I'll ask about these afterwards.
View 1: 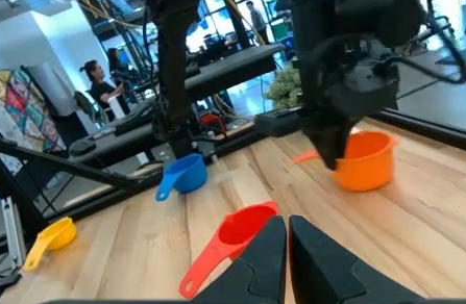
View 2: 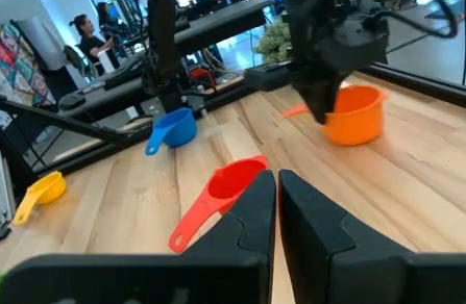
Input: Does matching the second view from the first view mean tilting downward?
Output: Yes
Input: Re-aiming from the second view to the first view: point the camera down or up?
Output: Up
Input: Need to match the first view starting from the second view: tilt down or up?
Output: Up
